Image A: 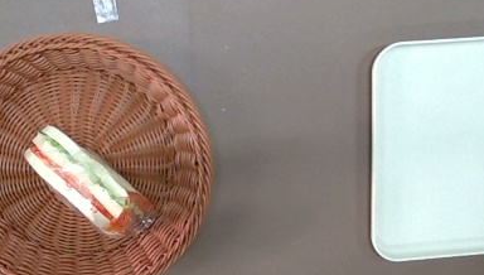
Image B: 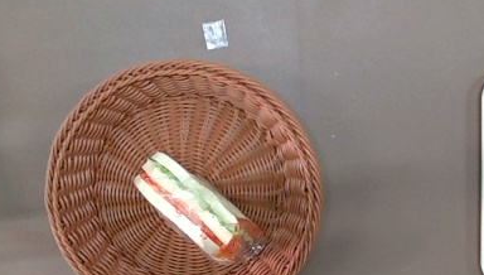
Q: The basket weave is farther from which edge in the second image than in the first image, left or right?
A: left
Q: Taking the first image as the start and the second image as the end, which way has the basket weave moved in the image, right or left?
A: right
